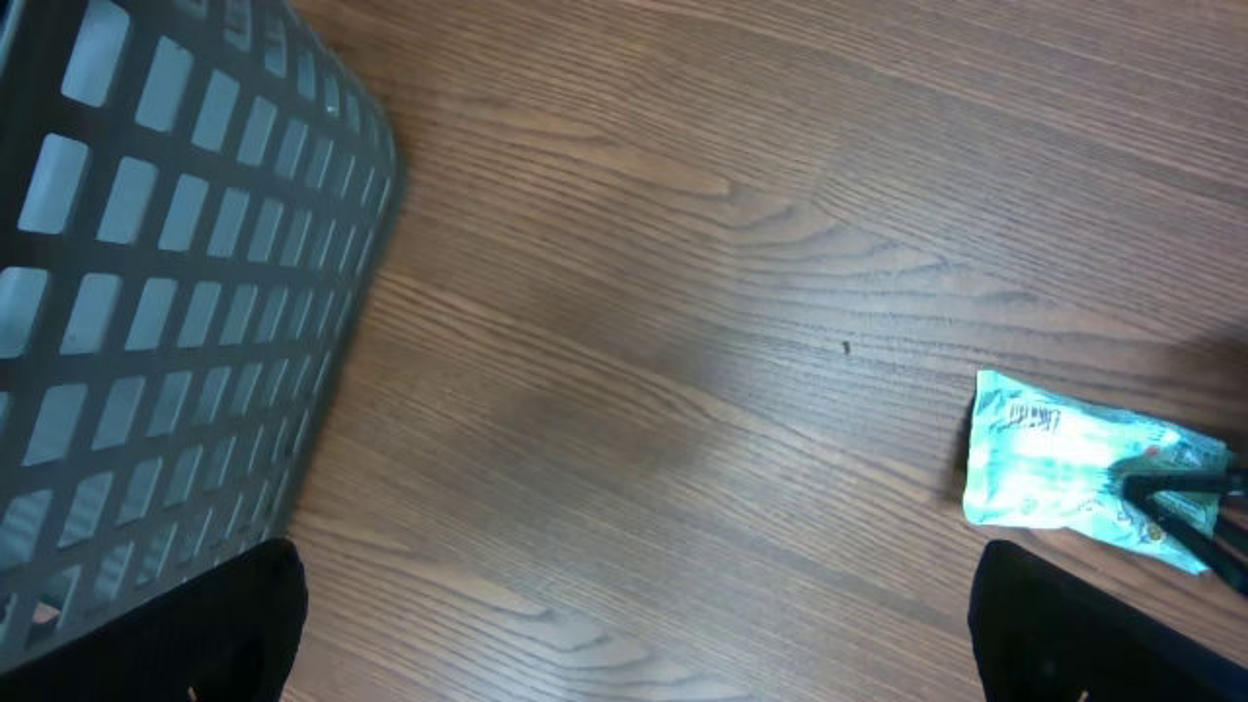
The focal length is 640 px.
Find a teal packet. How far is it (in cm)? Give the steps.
Location: (1050, 439)
Edges: (1078, 531), (1107, 407)
Span in pixels = √((1107 − 1078)² + (531 − 407)²) = 127 px
Actual span ≈ 7.2 cm
Distance = focal length × actual span ÷ span in pixels = 640 × 7.2 ÷ 127 = 36.3 cm
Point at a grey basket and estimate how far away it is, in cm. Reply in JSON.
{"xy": [201, 168], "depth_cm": 21.9}
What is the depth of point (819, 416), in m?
0.376
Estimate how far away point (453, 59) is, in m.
0.396
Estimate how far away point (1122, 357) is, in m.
0.357
